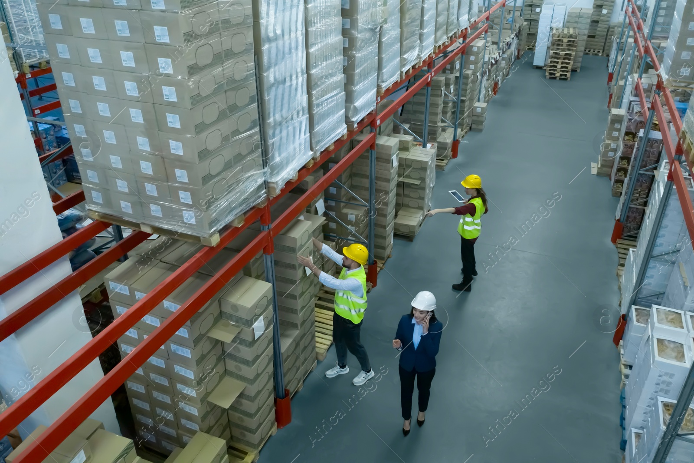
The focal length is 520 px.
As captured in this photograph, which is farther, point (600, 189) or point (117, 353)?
point (600, 189)

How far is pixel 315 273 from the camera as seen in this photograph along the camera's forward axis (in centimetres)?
550

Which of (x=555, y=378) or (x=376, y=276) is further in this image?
(x=376, y=276)

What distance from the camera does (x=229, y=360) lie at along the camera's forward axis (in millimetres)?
4832

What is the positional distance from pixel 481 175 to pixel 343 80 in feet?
20.9

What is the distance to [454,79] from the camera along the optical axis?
38.6 ft

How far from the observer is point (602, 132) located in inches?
533

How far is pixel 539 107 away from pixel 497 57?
1.94 meters

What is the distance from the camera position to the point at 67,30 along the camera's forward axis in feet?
11.4

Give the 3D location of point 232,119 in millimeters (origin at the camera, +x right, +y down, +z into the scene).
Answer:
(-836, -817, 3803)

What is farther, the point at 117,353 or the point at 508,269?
the point at 508,269

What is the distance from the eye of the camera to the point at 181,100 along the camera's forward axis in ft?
11.0

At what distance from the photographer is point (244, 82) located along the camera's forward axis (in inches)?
151

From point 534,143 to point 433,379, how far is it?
8602mm

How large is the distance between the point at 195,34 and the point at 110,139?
105 cm

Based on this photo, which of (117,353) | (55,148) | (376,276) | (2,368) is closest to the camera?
(2,368)

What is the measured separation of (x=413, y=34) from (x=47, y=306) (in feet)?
19.9

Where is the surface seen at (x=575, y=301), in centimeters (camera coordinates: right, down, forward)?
(327, 100, 743)

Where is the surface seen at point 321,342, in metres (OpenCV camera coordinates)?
(-0.33, 1.41, 6.60)

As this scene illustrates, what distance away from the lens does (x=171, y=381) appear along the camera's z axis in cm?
465

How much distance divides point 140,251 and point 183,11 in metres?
2.31

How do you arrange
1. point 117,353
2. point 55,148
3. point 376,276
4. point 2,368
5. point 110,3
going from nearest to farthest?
point 110,3, point 2,368, point 117,353, point 376,276, point 55,148

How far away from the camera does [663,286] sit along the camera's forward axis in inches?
253
